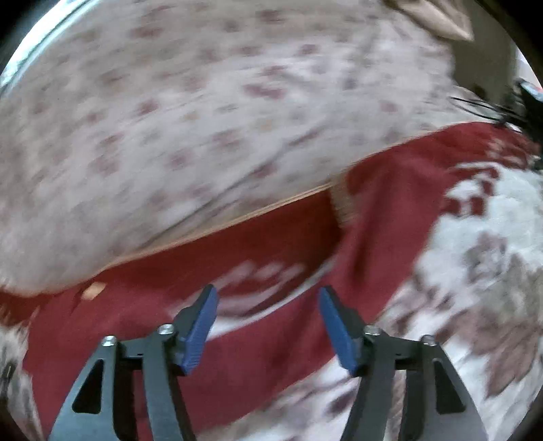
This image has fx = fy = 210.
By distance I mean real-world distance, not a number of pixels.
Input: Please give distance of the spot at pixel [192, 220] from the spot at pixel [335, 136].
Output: 225 millimeters.
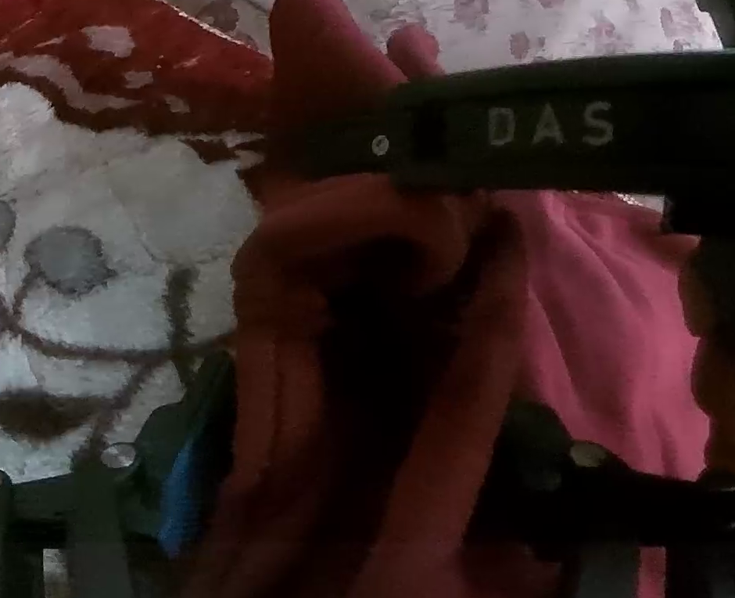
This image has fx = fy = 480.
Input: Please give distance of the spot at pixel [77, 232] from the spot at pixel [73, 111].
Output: 61 millimeters.
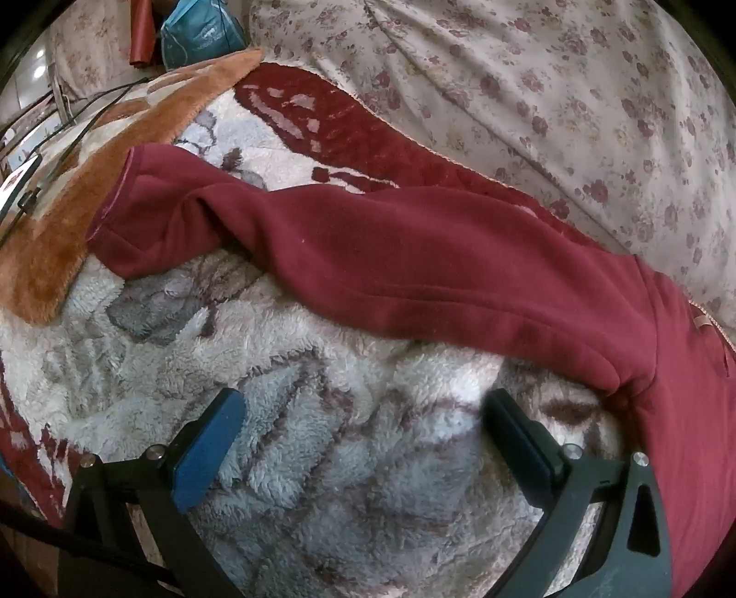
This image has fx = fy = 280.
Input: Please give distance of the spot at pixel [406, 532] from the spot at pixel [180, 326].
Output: 148 millimeters.
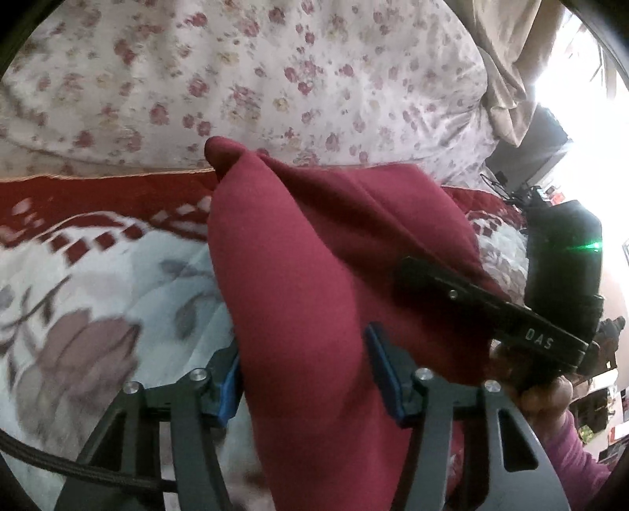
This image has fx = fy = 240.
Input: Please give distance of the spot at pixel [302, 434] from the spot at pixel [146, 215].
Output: 238 millimeters.
